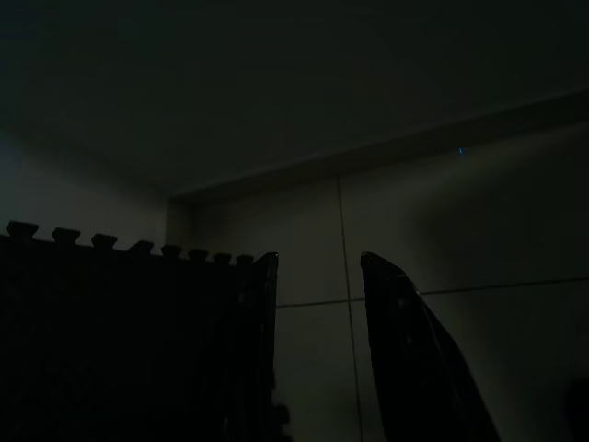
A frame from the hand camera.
> Tell me the distance from the viewpoint to the point at (268, 172). Round it.
0.78 meters from the camera.
> Camera distance of the point at (190, 171)? Round it.
Estimated at 0.77 meters.
> How far off is the point at (317, 180) from whoever took this picture? Round it.
Close to 0.82 meters.
> The point at (334, 149) is how far from the camera? Round it.
I'd estimate 0.73 meters.
> Please tell me the depth of the point at (353, 297) as seen from the camera. Round it.
Its depth is about 0.73 meters.
> Tell me the distance from the camera to the point at (344, 230). Round it.
0.78 meters.
> Distance from the point at (304, 166) to the point at (344, 230)? Round it.
Looks like 0.16 meters.
